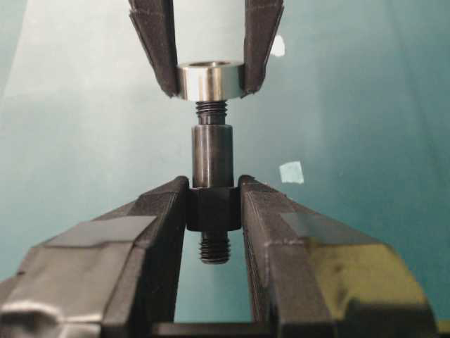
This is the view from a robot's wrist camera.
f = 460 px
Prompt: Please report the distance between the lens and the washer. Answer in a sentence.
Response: The scene depth at the washer is 0.127 metres.

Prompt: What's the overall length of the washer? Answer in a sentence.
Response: The estimated length of the washer is 0.018 metres.

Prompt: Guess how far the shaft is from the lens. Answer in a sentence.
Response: From the viewpoint of this photo, the shaft is 0.134 metres away.

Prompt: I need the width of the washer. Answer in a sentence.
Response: The washer has a width of 0.011 metres.

